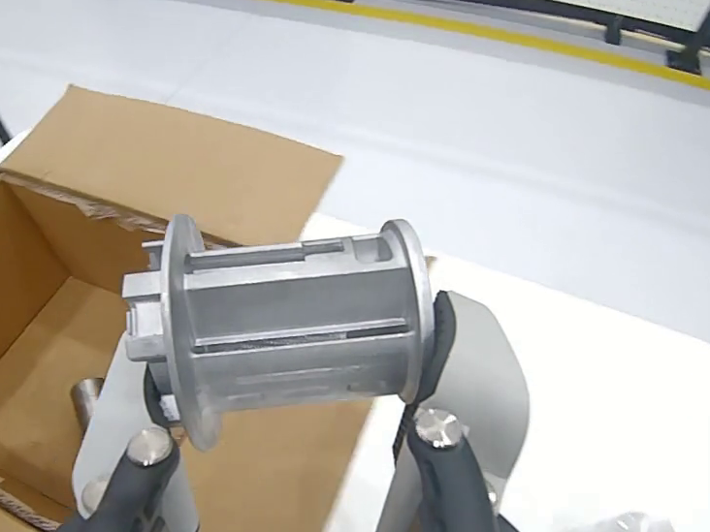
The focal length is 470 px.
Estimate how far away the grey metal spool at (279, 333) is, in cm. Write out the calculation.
Real size ≈ 6.6 cm
Opposite edges: (126, 333), (433, 333)
Size in the image = 433 − 126 = 307 px
Distance from the camera = focal length × real size / size in the image = 470 × 6.6 / 307 = 10.1 cm
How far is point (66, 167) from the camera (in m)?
0.417
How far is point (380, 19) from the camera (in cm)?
203.9
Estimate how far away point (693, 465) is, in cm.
41.4
